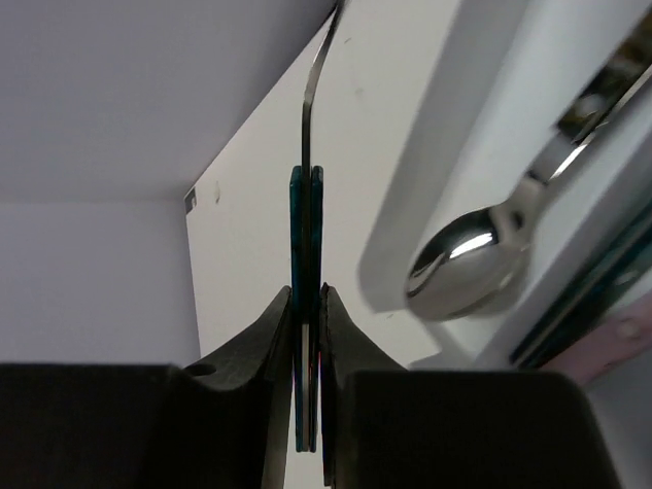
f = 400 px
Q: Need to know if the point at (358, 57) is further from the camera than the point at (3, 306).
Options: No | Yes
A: No
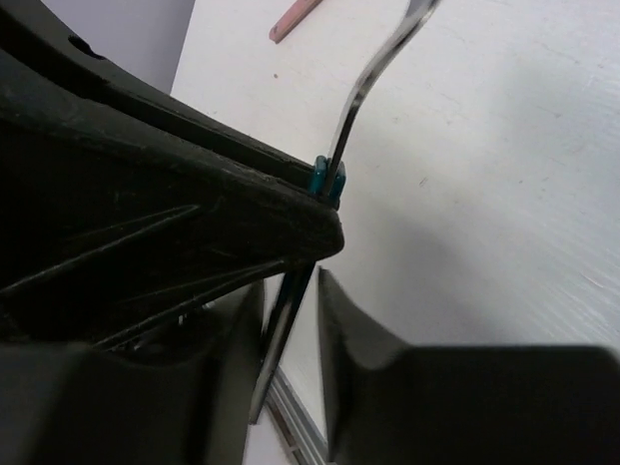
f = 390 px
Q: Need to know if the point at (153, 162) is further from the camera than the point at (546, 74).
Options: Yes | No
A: No
